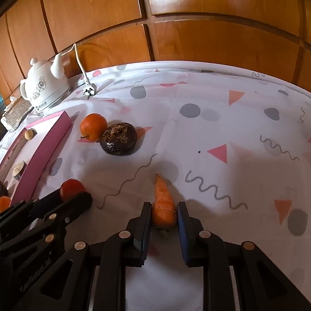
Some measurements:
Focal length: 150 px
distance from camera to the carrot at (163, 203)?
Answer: 11.0 centimetres
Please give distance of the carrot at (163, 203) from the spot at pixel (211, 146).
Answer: 9.2 centimetres
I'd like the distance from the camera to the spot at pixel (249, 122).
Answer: 17.6 centimetres
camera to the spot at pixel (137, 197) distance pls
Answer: 13.4 centimetres
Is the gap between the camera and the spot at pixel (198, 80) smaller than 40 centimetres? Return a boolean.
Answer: true
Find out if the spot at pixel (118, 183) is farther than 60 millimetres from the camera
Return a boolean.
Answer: true
